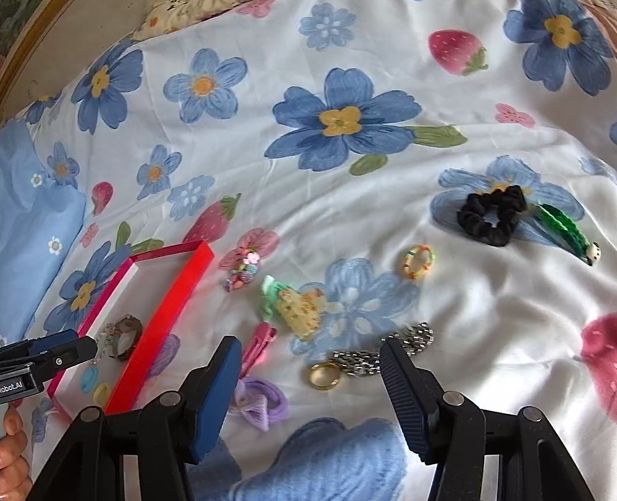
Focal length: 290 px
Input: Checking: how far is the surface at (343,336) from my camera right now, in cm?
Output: about 22.1 centimeters
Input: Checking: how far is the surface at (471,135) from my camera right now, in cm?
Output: about 36.1 centimeters
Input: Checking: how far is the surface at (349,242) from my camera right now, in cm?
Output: about 29.0 centimeters
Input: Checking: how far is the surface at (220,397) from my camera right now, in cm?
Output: about 8.6 centimeters
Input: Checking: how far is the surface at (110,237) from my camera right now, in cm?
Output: about 56.4 centimeters
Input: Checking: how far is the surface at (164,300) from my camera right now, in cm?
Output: about 29.1 centimeters
